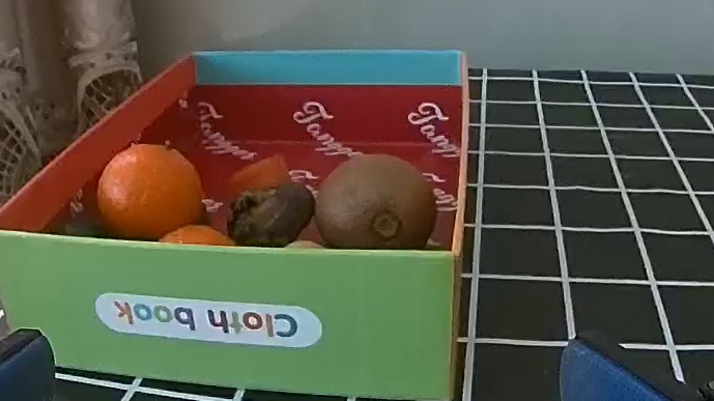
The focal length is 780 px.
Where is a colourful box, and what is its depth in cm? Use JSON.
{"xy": [313, 321], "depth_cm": 23.8}
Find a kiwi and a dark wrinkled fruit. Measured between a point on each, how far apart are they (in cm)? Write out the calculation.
Kiwi: at (376, 200), depth: about 30.1 cm
Dark wrinkled fruit: at (267, 219), depth: about 31.7 cm
Offset in the image plane: about 4.4 cm
Depth offset = 31.7 - 30.1 = 1.6 cm
Straight-line distance = sqrt(offset in the image plane^2 + depth offset^2) = sqrt(4.4^2 + 1.6^2) = 4.7 cm
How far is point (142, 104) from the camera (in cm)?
40.5
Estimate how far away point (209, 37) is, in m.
0.696
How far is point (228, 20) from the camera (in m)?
0.684
